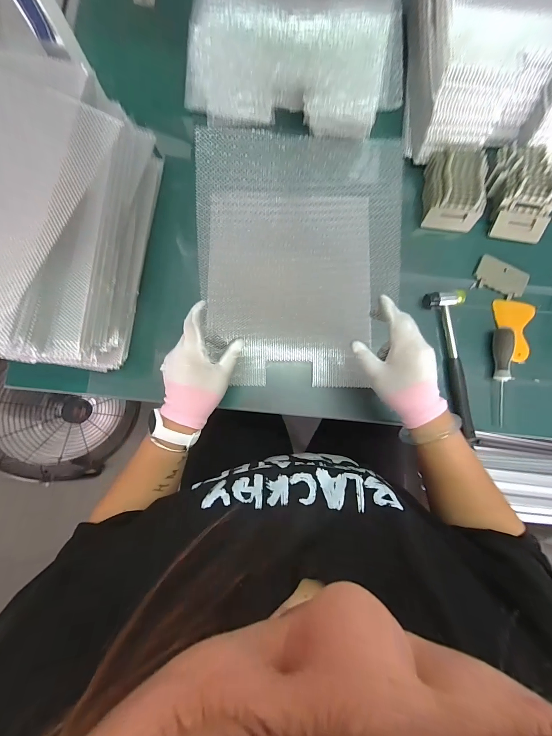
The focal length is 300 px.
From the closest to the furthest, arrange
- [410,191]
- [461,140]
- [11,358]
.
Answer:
[11,358]
[461,140]
[410,191]

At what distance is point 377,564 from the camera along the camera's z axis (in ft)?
0.832

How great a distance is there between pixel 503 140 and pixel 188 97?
526mm

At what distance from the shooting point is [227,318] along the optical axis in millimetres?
416

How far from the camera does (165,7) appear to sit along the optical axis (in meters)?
0.567

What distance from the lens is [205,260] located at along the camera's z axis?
0.392 m

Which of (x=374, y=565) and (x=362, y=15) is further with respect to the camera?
(x=362, y=15)

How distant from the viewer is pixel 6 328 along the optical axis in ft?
1.056

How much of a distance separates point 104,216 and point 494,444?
1013mm

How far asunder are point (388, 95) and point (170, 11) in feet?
1.582

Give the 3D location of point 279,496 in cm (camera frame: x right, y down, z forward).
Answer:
(0.4, 12.7, 30.2)

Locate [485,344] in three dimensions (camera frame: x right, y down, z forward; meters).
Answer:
(0.358, -0.041, 0.520)

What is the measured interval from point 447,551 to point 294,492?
0.465 feet

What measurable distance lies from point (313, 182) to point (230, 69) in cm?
21.4

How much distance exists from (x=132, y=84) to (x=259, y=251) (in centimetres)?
46.4

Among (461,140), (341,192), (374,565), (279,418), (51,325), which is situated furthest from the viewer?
(279,418)

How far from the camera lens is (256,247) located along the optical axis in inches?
16.20

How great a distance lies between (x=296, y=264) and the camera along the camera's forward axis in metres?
0.426

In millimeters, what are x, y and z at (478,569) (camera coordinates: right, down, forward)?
(167, 166, 251)

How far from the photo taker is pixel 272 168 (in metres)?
0.398

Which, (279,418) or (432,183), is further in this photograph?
(279,418)

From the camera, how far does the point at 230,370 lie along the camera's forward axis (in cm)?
40.6

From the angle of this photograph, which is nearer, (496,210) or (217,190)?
(217,190)
